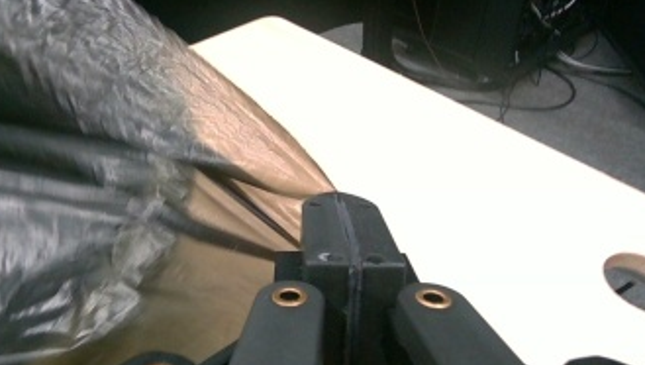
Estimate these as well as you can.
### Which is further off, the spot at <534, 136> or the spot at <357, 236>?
The spot at <534, 136>.

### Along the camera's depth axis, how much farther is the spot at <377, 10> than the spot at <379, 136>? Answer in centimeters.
108.9 centimetres.

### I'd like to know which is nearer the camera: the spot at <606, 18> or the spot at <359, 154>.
The spot at <359, 154>.

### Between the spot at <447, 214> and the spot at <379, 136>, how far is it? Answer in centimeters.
10.9 centimetres.

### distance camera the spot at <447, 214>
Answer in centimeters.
35.0 centimetres.

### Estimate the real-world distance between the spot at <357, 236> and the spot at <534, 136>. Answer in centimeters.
161.7 centimetres.

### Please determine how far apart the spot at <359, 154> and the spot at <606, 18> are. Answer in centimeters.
186.3 centimetres.

